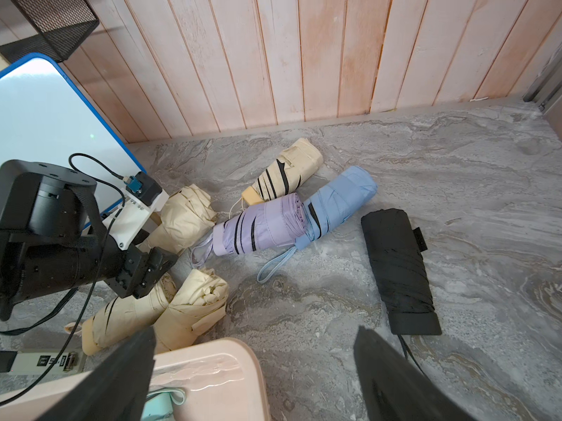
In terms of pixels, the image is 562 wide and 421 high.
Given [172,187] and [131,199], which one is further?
[172,187]

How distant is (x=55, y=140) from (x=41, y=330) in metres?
0.33

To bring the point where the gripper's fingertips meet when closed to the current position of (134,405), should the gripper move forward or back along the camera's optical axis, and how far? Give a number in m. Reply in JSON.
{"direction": "back", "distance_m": 0.019}

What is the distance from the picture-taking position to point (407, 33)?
1.287ft

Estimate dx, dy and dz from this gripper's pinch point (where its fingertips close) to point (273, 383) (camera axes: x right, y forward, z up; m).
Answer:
(-0.002, 0.219, -0.164)

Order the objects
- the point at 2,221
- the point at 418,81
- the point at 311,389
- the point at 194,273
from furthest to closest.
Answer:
the point at 418,81, the point at 194,273, the point at 311,389, the point at 2,221

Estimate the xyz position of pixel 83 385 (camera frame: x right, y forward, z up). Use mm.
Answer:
(-55, 60, -45)

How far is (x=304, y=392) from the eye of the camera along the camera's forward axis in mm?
305

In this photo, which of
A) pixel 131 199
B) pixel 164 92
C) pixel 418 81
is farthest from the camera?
pixel 164 92

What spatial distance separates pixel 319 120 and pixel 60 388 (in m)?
0.56

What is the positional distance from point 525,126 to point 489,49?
0.463 feet

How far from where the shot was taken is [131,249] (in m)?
0.29

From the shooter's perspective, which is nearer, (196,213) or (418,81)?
(196,213)

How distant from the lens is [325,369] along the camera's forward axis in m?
0.31

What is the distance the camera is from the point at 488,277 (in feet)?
1.12

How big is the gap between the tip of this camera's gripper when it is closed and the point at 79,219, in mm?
228

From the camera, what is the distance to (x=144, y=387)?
81mm

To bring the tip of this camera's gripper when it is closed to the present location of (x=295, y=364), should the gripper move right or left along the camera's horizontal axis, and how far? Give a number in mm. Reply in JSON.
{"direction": "right", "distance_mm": 27}

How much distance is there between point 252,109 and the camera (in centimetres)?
52.0

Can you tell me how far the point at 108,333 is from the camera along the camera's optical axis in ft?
1.13

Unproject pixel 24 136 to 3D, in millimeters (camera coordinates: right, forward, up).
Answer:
(-361, 293, 97)

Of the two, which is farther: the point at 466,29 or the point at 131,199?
the point at 466,29

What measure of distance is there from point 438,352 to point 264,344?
0.711 feet

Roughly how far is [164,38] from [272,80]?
0.21 meters

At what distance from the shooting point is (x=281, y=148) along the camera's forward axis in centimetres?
50.5

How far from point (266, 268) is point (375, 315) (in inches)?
6.57

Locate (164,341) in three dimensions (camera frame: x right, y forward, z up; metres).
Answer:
(-0.158, 0.304, -0.165)
